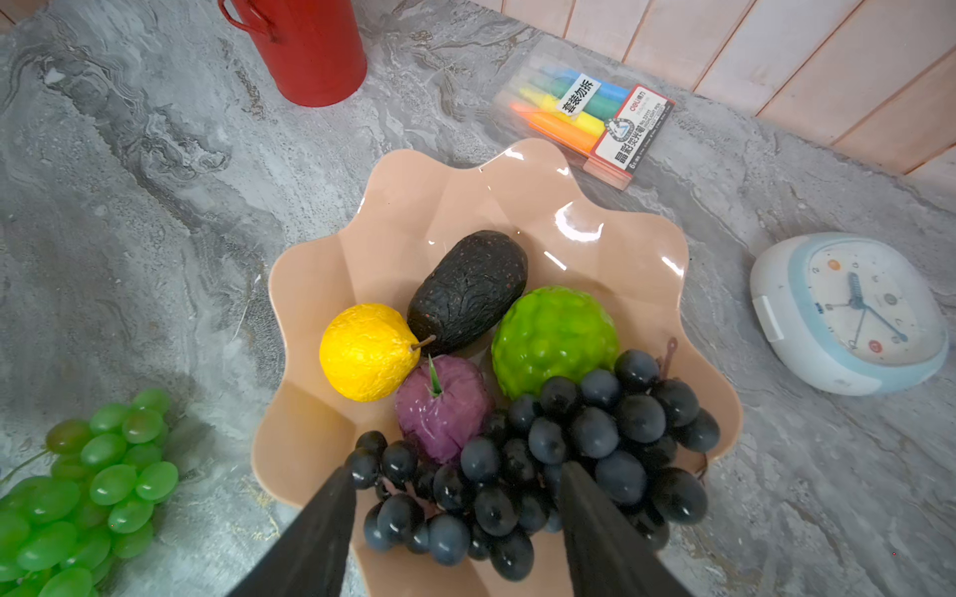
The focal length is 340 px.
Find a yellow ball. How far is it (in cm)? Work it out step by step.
Position in the image: (366, 355)
Endpoints: (327, 378), (407, 325)
Size in the image = sqrt((407 - 327)^2 + (378 - 325)^2) = 96 px
Real size ≈ 5.1 cm
Depth = focal length * real size / size in the image = 340 * 5.1 / 96 = 18.1 cm
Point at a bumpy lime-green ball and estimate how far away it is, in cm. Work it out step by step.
Position in the image: (555, 337)
Endpoints: (492, 355), (611, 319)
Size in the image = sqrt((611 - 492)^2 + (355 - 319)^2) = 124 px
Real size ≈ 6.6 cm
Depth = focal length * real size / size in the image = 340 * 6.6 / 124 = 18.1 cm
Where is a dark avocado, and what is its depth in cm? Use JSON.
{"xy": [463, 299], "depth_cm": 19.8}
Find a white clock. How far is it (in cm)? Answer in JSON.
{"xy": [848, 312], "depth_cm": 21.8}
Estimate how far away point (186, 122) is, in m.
0.316
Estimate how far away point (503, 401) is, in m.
0.202
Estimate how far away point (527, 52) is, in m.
0.339
